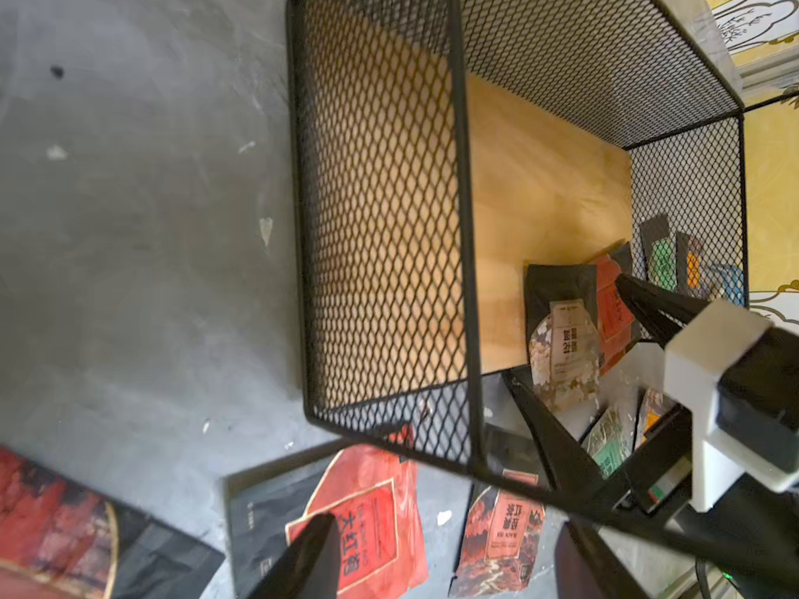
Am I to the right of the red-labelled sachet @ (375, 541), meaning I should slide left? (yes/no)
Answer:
Yes
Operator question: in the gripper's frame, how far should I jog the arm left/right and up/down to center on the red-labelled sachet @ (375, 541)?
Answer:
Left by 1.2 in, down by 3.4 in
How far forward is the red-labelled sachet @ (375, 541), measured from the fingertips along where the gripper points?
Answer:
2.3 in
